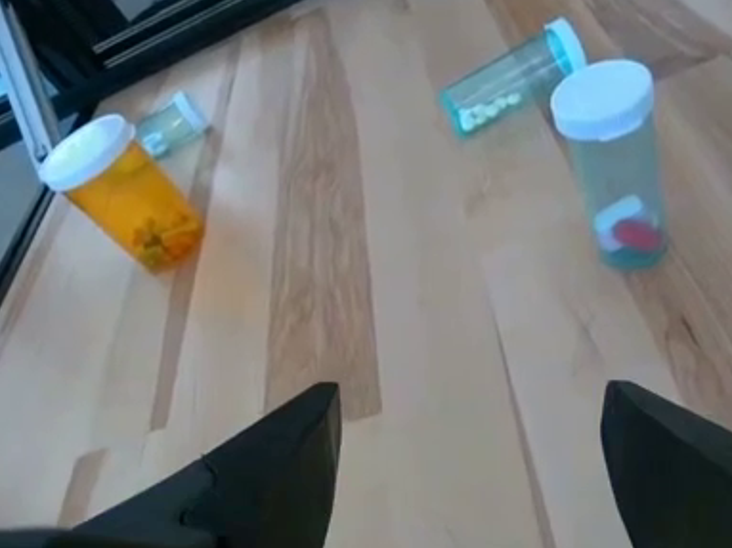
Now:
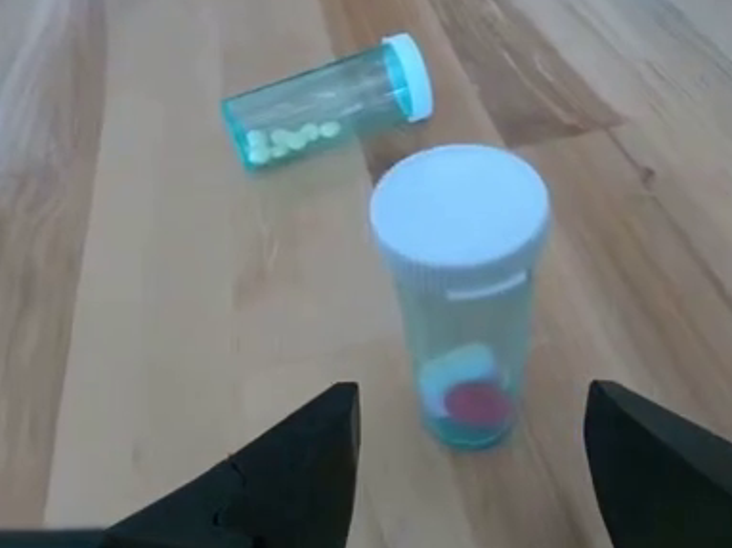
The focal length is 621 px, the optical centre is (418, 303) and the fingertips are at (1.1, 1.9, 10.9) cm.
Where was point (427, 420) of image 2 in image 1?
[604, 255]
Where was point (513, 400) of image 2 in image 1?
[662, 234]
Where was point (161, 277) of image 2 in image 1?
[417, 209]
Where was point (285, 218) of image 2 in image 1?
[492, 161]
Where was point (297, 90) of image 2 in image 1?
[487, 75]
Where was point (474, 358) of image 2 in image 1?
[629, 205]
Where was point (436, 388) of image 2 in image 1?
[606, 229]
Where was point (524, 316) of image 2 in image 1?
[659, 167]
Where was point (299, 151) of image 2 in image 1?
[494, 117]
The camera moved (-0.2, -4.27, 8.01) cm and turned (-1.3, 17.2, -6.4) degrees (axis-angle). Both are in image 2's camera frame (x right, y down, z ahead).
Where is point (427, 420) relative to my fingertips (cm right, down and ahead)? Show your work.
In image 1: (604, 255)
Lens distortion: small
Corrected for the turn = (604, 255) rotated by (1.3, -17.2, 6.4) degrees = (418, 253)
Shift in y = 253 - 420 = -167 px
Pixels from centre = 253 - 303 = -50 px
Depth = (focal length · move down - pixels from centre · move ahead) / shift = (621 · (-4.27) - (-50) · 8.01) / (-167) = (-2651.67 - (-400.5)) / (-167) = -2251.17 / (-167) = 13.5 cm
Right of the camera = (x - centre x) · depth / focal length = (427 - 418) · 13.5 / 621 = 0.2 cm
Down from the camera = (y - centre y) · depth / focal length = (420 - 303) · 13.5 / 621 = 2.5 cm
Offset = (right, down, depth) - fingertips = (0.2, 2.5, 13.5) - (1.1, 1.9, 10.9) = (-0.9, 0.6, 2.6) cm
Between the fingers? no
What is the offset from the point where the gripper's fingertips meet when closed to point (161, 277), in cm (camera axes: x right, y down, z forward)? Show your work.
In image 1: (417, 209)
Lens distortion: small
Corrected for the turn = (417, 209) rotated by (1.3, -17.2, 6.4) degrees = (237, 180)
Shift in y = 180 - 277 = -97 px
Pixels from centre = 180 - 303 = -123 px
Depth = (focal length · move down - pixels from centre · move ahead) / shift = (621 · (-4.27) - (-123) · 8.01) / (-97) = (-2651.67 - (-985.23)) / (-97) = -1666.44 / (-97) = 17.2 cm
Right of the camera = (x - centre x) · depth / focal length = (161 - 418) · 17.2 / 621 = -7.1 cm
Down from the camera = (y - centre y) · depth / focal length = (277 - 303) · 17.2 / 621 = -0.7 cm
Offset = (right, down, depth) - fingertips = (-7.1, -0.7, 17.2) - (1.1, 1.9, 10.9) = (-8.2, -2.6, 6.3) cm
Between the fingers? no
